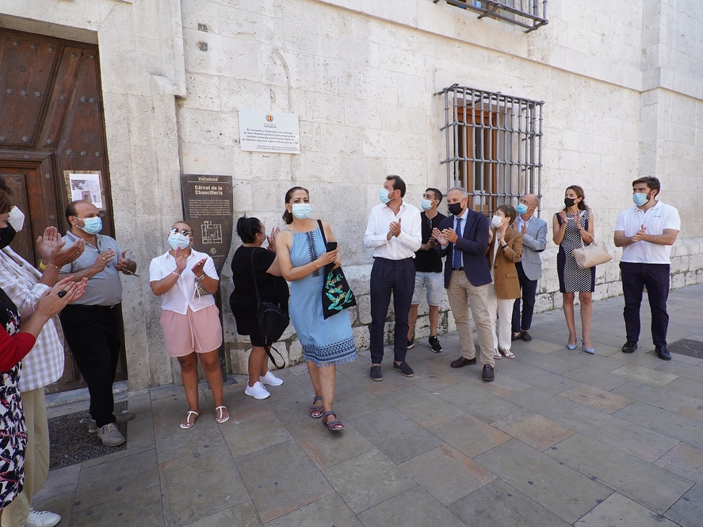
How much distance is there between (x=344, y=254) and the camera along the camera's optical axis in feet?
15.9

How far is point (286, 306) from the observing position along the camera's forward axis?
362cm

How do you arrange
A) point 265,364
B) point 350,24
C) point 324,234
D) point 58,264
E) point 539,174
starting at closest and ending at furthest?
point 58,264 < point 324,234 < point 265,364 < point 350,24 < point 539,174

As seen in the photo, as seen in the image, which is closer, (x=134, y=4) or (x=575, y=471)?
(x=575, y=471)

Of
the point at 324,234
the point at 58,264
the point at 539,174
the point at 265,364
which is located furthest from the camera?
the point at 539,174

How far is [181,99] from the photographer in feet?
12.7

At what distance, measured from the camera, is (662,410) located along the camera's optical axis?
3171mm

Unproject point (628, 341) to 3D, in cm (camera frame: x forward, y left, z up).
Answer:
(459, -312, -88)

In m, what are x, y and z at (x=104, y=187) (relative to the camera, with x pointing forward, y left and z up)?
(3.85, 2.30, 0.71)

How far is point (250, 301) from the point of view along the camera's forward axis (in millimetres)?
3519

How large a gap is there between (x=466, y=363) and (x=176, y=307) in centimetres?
284

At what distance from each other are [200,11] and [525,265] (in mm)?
4374

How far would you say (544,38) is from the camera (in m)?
6.33

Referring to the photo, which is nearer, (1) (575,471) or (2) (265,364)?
(1) (575,471)

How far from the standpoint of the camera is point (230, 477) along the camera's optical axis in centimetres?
250

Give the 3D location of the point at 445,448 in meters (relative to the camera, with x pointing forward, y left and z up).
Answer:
(2.72, -0.63, -1.23)

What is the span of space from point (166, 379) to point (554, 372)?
375 centimetres

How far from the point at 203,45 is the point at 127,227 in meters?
1.87

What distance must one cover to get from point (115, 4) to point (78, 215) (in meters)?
1.96

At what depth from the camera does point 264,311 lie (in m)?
3.09

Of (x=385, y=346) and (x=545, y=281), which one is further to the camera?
(x=545, y=281)

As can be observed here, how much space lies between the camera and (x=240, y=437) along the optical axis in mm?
2971

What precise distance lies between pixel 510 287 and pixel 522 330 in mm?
1027
